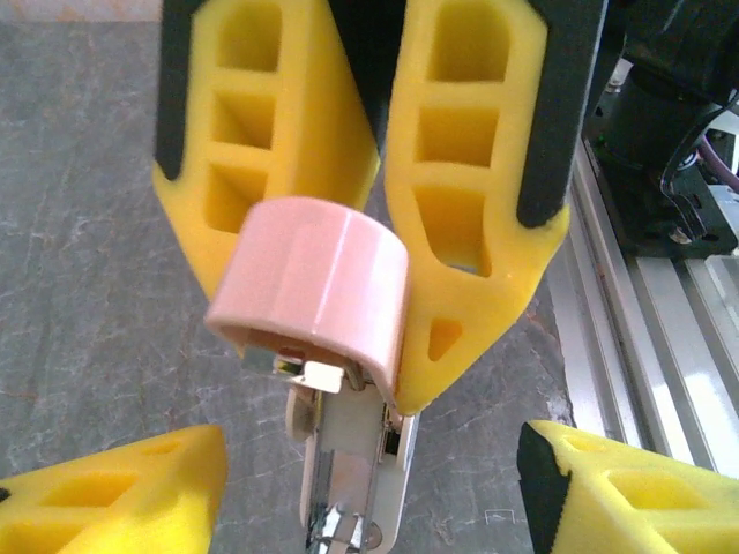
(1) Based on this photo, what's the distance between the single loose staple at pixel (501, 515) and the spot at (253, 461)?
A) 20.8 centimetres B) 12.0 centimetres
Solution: B
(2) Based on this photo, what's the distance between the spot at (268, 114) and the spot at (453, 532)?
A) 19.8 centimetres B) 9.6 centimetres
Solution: A
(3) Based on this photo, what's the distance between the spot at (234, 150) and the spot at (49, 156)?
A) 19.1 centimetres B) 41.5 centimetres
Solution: B
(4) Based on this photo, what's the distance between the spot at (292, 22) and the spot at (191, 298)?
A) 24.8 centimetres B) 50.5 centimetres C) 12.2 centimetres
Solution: A
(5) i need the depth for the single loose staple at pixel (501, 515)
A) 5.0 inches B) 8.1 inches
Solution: B
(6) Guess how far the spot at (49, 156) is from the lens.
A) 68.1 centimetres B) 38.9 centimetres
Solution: B
